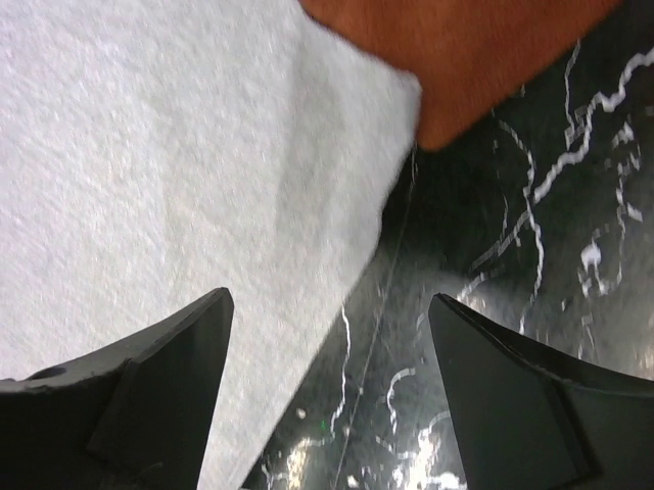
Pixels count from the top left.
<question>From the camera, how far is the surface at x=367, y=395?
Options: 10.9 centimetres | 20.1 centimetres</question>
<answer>20.1 centimetres</answer>
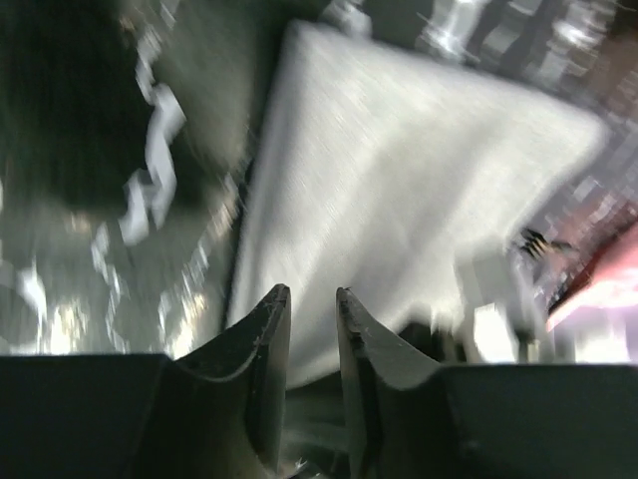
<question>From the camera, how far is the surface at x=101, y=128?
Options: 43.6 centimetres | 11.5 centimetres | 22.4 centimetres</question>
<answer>11.5 centimetres</answer>
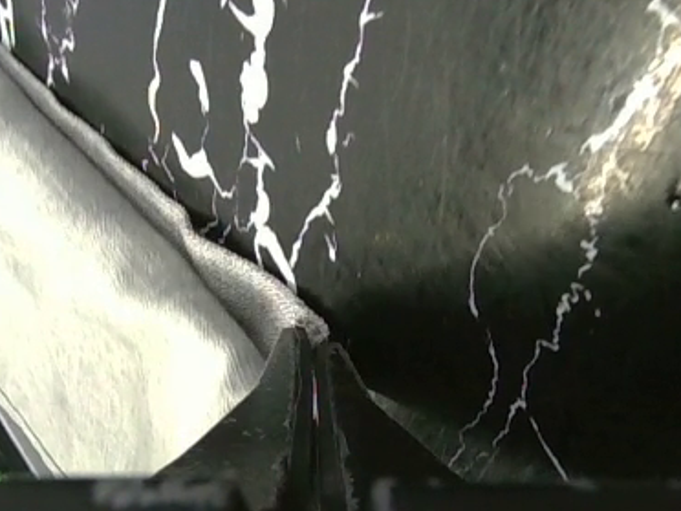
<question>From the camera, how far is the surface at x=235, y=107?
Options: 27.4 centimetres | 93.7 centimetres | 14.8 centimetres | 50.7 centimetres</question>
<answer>14.8 centimetres</answer>
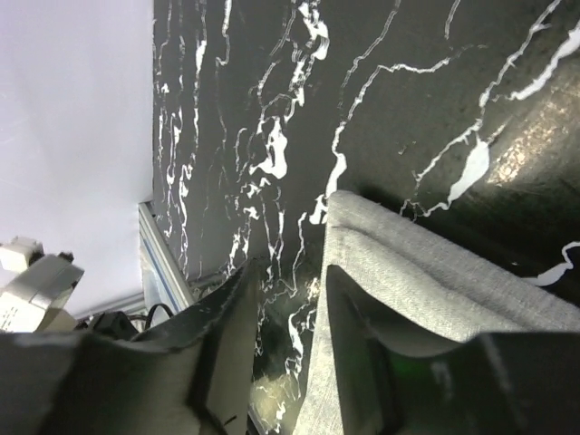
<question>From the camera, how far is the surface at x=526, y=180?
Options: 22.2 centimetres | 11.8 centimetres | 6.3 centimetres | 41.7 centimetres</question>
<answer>11.8 centimetres</answer>
